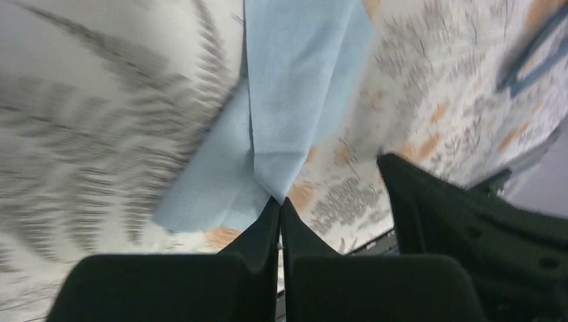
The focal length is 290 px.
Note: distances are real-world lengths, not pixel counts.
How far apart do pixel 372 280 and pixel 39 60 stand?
101 millimetres

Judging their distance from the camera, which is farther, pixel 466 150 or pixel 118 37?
pixel 466 150

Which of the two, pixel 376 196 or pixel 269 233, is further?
pixel 376 196

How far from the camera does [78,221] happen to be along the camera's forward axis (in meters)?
0.113

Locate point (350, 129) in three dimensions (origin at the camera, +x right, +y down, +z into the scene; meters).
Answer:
(0.041, -0.021, 0.179)

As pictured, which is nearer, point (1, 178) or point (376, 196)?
point (1, 178)

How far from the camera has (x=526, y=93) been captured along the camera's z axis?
0.327 m

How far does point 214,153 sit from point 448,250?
15.0 cm

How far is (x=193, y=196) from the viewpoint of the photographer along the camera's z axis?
0.137m

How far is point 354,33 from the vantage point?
0.446 feet

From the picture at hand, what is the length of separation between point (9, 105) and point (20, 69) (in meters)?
0.012

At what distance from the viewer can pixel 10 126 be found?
0.085 meters

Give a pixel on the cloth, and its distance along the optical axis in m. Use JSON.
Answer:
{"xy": [295, 87], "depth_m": 0.130}

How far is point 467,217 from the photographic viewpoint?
0.544ft

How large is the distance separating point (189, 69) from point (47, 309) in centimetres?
12.7

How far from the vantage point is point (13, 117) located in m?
0.084

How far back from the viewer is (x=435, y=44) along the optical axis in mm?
178

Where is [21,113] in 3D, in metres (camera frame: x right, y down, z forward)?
(-0.078, -0.015, 0.084)
